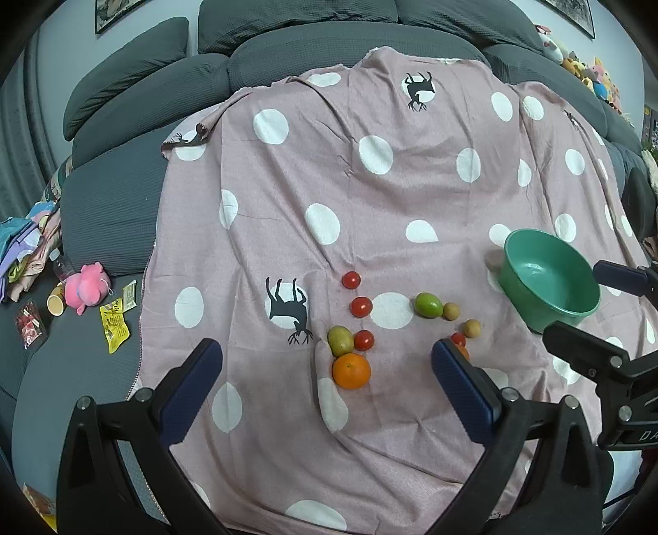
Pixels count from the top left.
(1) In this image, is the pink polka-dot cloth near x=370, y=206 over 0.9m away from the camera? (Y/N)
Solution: N.
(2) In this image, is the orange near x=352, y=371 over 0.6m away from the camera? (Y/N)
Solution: N.
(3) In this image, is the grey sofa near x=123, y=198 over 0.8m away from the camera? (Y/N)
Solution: N.
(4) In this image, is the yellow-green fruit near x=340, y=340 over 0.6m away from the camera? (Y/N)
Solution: N.
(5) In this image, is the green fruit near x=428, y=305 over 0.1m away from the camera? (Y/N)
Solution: Y.
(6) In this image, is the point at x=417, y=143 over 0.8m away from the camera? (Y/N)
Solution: N.
